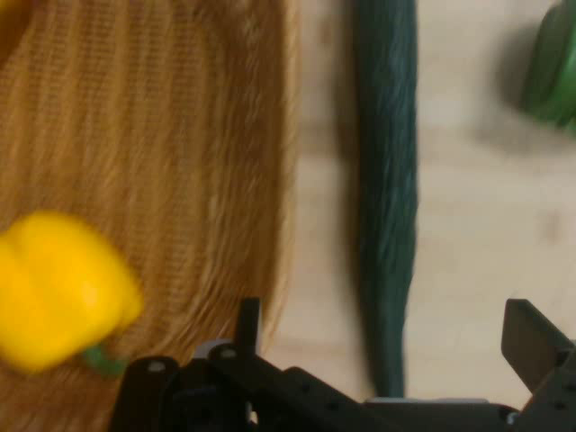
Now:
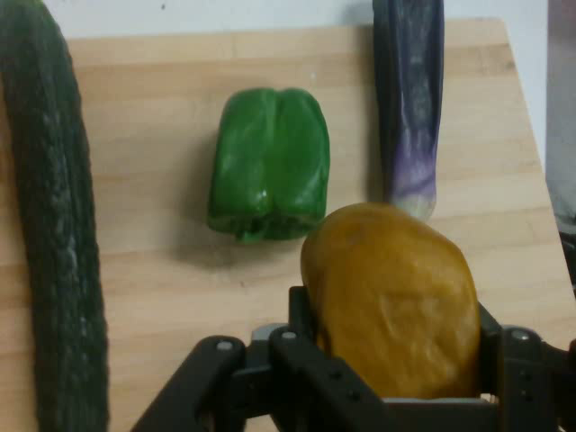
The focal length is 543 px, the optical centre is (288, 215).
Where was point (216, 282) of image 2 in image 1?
[510, 164]
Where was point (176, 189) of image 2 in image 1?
[483, 73]
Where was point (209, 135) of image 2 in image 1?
[520, 24]
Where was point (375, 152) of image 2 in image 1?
out of view
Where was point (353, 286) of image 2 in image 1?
out of view
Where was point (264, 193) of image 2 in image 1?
out of view
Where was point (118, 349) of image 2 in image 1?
[418, 209]
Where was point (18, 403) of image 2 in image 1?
[332, 238]
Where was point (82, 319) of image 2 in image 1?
[406, 174]
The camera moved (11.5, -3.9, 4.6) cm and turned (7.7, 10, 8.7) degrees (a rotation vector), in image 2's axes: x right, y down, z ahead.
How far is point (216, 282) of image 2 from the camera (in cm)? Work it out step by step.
Same point in image 1: (510, 164)
Lens distortion: small
With the camera's turn undone = (510, 164) rotated by (-7.7, -10, -8.7) degrees = (401, 214)
Disparity in x = 401 - 216 = 185 px
Pixels from centre = 401 - 288 = 113 px
Depth = (focal length * move right - pixels from centre * move ahead) / disparity = (543 * 11.5 - 113 * 4.6) / 185 = (6244.5 - 519.8) / 185 = 5724.7 / 185 = 30.9 cm
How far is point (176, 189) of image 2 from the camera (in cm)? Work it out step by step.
Same point in image 1: (483, 73)
Lens distortion: small
With the camera's turn undone = (483, 73) rotated by (-7.7, -10, -8.7) degrees = (361, 134)
Disparity in x = 361 - 176 = 185 px
Pixels from centre = 361 - 288 = 73 px
Depth = (focal length * move right - pixels from centre * move ahead) / disparity = (543 * 11.5 - 73 * 4.6) / 185 = (6244.5 - 335.8) / 185 = 5908.7 / 185 = 31.9 cm
